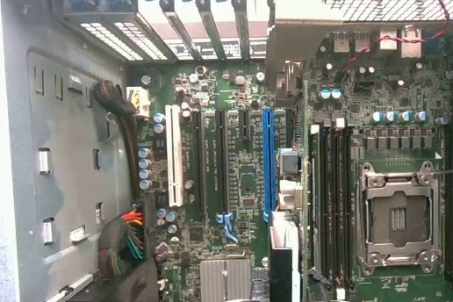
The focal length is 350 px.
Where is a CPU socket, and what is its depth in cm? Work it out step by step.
Pixel: (397, 204)
Opposite edges: (397, 173), (397, 265)
Apparent size = 265 - 173 = 92 px
Real size: about 8.4 cm
Distance = focal length * real size / apparent size = 350 * 8.4 / 92 = 32.0 cm
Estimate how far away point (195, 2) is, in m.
0.194
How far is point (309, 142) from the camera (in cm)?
30.0
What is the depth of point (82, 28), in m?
0.212
